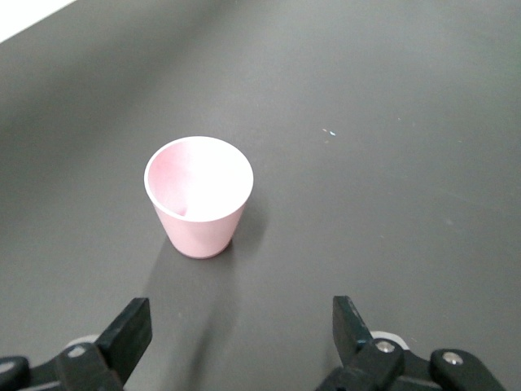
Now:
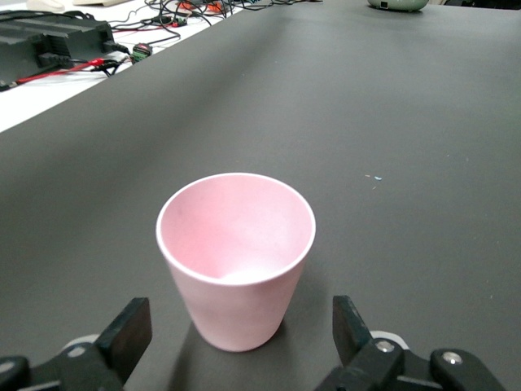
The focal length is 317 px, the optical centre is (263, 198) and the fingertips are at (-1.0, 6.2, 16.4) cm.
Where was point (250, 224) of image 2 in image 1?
[213, 172]
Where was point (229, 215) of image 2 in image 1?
[199, 165]
